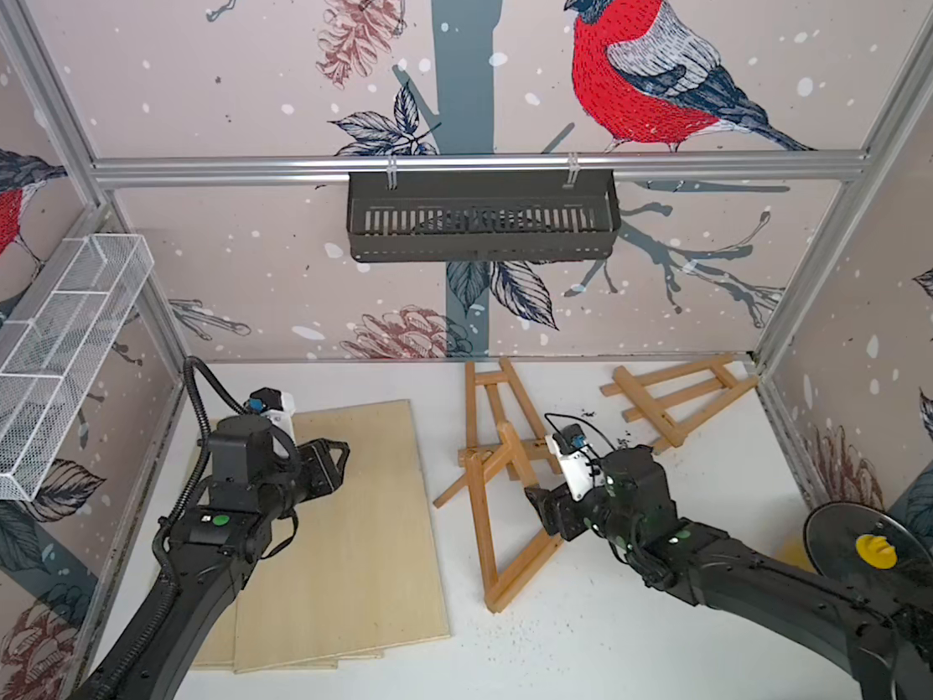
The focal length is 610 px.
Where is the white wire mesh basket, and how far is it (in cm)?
(7, 440), 72.0 cm
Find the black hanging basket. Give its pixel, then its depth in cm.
(424, 217), 107.7 cm
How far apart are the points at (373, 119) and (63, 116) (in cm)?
43.6
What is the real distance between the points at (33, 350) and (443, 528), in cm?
62.3
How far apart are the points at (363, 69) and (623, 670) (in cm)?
91.2
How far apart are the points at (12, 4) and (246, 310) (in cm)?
54.9
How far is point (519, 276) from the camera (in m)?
1.14
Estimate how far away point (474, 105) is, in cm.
90.7
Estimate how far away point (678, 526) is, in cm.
69.8
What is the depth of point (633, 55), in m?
0.86
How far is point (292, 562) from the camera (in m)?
0.95
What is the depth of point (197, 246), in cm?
107.8
